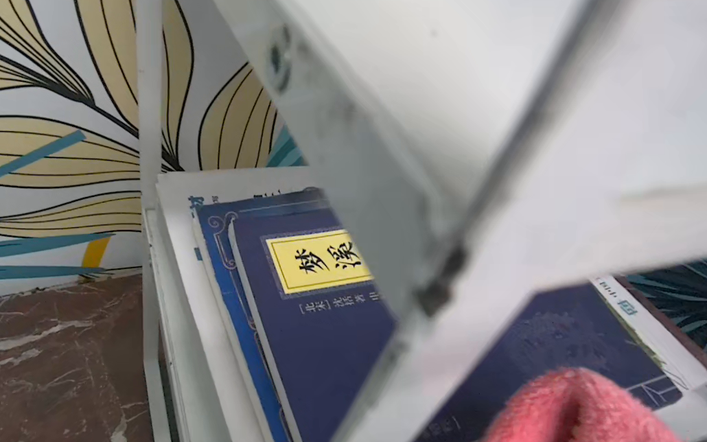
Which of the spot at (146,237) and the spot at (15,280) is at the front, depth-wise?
spot at (146,237)

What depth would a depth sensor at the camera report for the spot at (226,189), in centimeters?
24.8

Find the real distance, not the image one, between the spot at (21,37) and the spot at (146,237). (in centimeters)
17.3

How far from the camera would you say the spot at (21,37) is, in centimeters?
28.4

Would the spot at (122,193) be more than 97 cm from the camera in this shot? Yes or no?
No.

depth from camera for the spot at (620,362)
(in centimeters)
24.7

